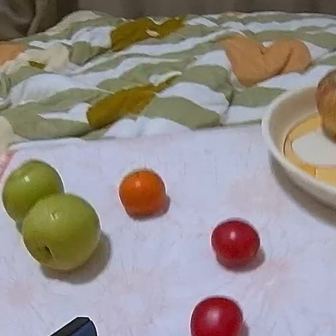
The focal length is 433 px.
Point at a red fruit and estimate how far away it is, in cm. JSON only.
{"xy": [217, 328], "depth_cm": 23.1}
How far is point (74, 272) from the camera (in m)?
0.291
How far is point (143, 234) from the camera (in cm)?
31.7
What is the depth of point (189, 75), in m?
0.823
